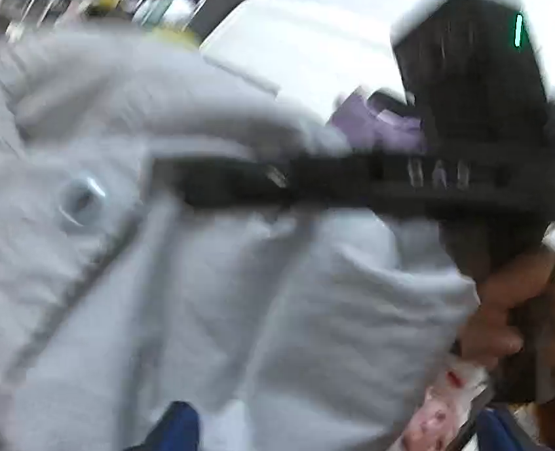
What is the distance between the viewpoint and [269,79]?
1.180m

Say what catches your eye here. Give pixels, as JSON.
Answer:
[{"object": "large light blue garment", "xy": [184, 280]}]

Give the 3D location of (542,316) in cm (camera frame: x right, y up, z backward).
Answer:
(11.9, -3.8, -14.9)

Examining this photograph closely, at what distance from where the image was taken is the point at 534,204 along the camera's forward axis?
10.4 cm

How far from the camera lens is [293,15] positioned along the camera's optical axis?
1.250 m

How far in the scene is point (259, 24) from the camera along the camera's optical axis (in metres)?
1.336

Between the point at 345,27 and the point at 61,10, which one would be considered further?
the point at 61,10

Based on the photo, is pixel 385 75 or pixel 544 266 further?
pixel 385 75

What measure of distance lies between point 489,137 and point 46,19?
2.761 meters

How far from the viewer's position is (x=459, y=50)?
5.37 inches

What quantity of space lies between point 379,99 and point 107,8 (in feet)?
3.644

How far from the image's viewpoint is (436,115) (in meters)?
0.165

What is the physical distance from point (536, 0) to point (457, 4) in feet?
3.784

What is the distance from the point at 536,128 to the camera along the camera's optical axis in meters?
0.121

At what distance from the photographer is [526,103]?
120mm

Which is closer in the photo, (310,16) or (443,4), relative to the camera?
(443,4)

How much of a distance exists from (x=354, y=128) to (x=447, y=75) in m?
0.324

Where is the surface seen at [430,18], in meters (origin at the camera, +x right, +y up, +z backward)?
(0.062, 0.093, -0.150)
